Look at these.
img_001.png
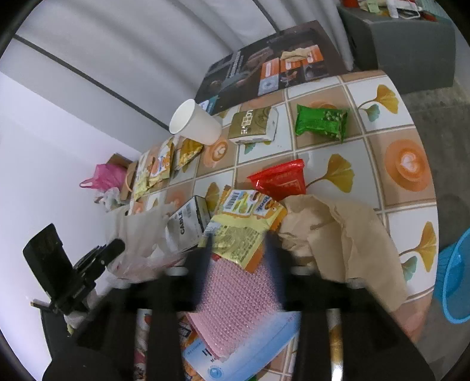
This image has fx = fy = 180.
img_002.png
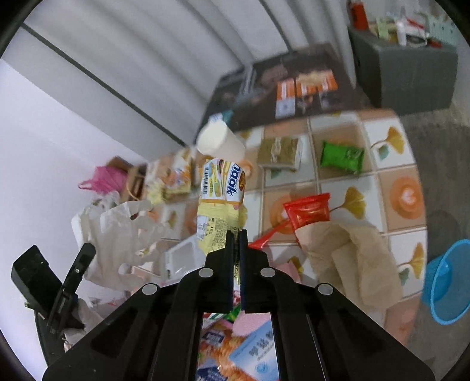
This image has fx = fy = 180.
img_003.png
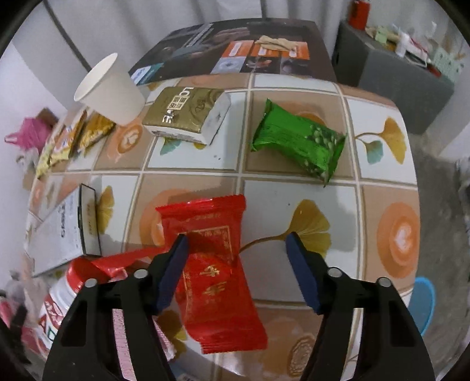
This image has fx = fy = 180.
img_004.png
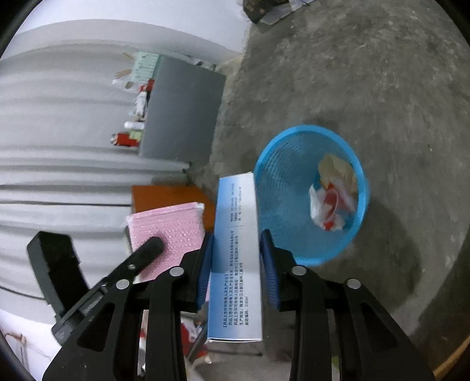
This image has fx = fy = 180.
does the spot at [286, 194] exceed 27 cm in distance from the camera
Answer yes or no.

yes

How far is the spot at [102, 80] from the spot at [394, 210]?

147.1 cm

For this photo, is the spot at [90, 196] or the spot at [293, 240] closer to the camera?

the spot at [293, 240]

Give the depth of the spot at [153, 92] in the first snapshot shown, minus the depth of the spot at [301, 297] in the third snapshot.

76.3 cm

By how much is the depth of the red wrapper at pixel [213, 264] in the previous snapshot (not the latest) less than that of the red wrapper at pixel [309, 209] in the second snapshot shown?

12.4 cm

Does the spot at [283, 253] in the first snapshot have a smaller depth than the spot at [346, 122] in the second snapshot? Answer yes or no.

yes

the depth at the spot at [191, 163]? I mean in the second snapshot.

44.1 cm

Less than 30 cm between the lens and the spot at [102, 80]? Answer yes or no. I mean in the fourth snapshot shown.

no

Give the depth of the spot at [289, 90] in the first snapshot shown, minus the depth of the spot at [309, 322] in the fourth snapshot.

19.1 cm

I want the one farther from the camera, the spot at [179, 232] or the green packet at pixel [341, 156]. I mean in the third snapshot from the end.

the spot at [179, 232]

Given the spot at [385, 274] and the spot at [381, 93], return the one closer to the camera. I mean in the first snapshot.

the spot at [385, 274]

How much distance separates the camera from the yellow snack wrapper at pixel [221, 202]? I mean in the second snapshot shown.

12.9 cm

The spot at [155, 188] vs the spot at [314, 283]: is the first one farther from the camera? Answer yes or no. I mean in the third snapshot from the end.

yes

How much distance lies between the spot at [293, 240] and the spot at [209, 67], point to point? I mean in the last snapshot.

100.6 cm

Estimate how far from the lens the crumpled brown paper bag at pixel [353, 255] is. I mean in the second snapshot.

19.4 cm

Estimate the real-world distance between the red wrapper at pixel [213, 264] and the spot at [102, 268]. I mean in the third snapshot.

10.2 cm

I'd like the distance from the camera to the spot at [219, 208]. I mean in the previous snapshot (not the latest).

11.8 cm

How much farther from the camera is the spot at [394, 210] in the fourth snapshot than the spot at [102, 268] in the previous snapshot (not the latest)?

20.4 cm

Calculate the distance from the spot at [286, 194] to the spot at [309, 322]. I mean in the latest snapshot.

36.3 cm

